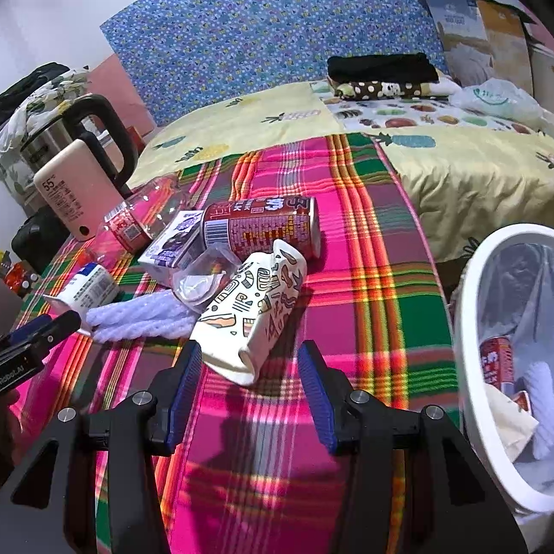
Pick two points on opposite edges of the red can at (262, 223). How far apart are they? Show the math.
Actual size ≈ 4.0 cm
Endpoints: (262, 197), (262, 252)
Apparent size = 252 - 197 = 55 px
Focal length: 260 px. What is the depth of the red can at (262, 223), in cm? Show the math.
Depth = focal length · actual size / apparent size = 260 · 4.0 / 55 = 18.9 cm
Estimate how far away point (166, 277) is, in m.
0.22
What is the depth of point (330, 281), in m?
0.18
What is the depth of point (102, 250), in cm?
28.7
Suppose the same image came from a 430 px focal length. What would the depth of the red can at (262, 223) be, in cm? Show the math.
Depth = focal length · actual size / apparent size = 430 · 4.0 / 55 = 31.3 cm
